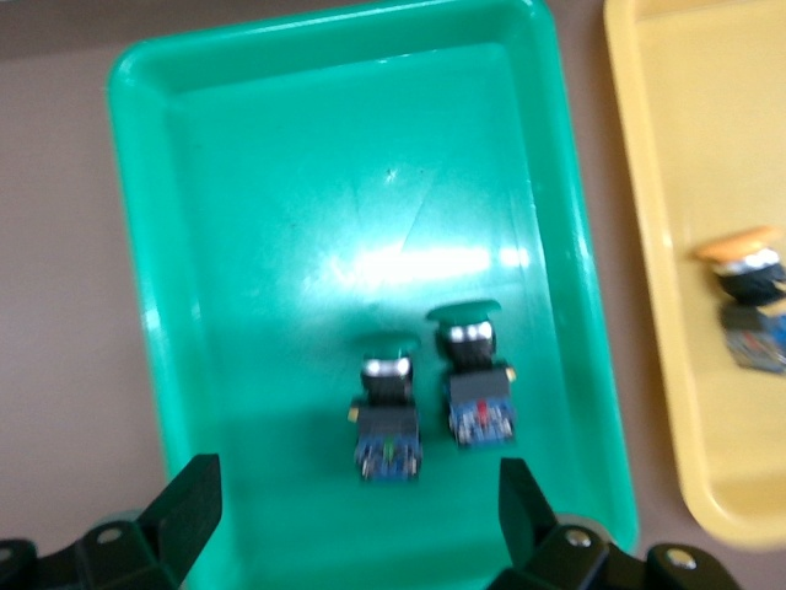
[request] Quick one: depth of the green tray at pixel x=339, y=172?
(a) 40.6 cm (b) 28.7 cm
[reply] (b)
[request] To have my jaws aim straight at the green tray at pixel x=339, y=172, which way in my camera view: up or down?
(a) down (b) up
[reply] (b)
[request] how do i move the hand so it points straight at the yellow tray at pixel x=700, y=64, left/right and up/down
(a) 19.7 cm left; 18.5 cm up (b) 19.7 cm left; 18.5 cm down (c) 19.7 cm right; 18.5 cm down (d) 19.7 cm right; 18.5 cm up
[reply] (d)
[request] Is the gripper going to be short of the yellow tray at pixel x=700, y=64 even after moving 30 cm in the direction it points?
(a) Yes (b) No
[reply] (b)
[request] What's the left-right separation from the fingertips to the green tray at pixel x=339, y=172?
(a) 2.2 cm left (b) 2.2 cm right
[reply] (a)
